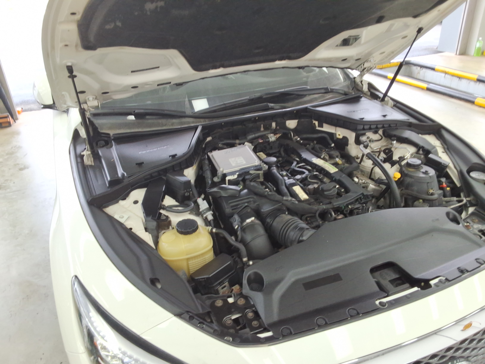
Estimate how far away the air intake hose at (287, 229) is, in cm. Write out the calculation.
Edges: (269, 213), (306, 239)
True size ≈ 15.0 cm
Size in pixels = √((306 − 269)² + (239 − 213)²) = 45 px
Focal length ≈ 390 px
Depth = focal length × true size ÷ size in pixels = 390 × 15.0 ÷ 45 = 130.0 cm
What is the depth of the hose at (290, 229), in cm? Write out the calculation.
Edges: (267, 216), (303, 241)
True size ≈ 14.5 cm
Size in pixels = √((303 − 267)² + (241 − 216)²) = 44 px
Depth = focal length × true size ÷ size in pixels = 390 × 14.5 ÷ 44 = 128.5 cm
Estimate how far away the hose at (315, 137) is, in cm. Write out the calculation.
Edges: (299, 135), (334, 145)
True size ≈ 16.5 cm
Size in pixels = √((334 − 299)² + (145 − 135)²) = 36 px
Depth = focal length × true size ÷ size in pixels = 390 × 16.5 ÷ 36 = 178.8 cm
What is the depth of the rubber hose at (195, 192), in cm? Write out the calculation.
Edges: (191, 183), (197, 198)
True size ≈ 6.2 cm
Size in pixels = √((197 − 191)² + (198 − 183)²) = 16 px
Depth = focal length × true size ÷ size in pixels = 390 × 6.2 ÷ 16 = 151.1 cm
